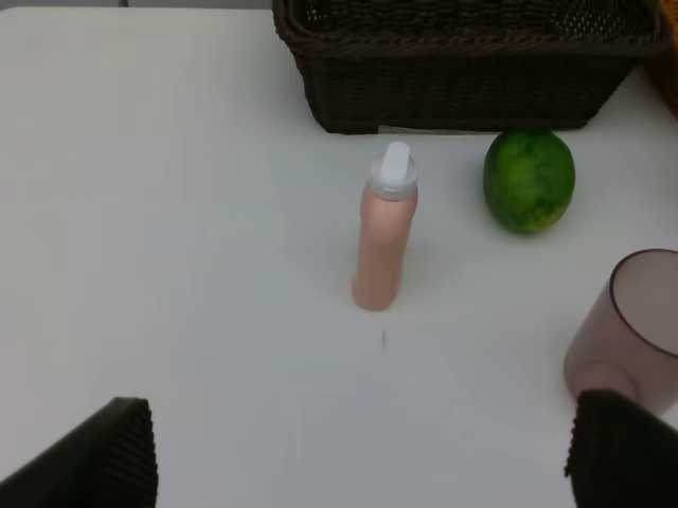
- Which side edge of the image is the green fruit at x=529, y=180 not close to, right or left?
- Left
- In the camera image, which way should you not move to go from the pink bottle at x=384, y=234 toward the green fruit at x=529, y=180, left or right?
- Left
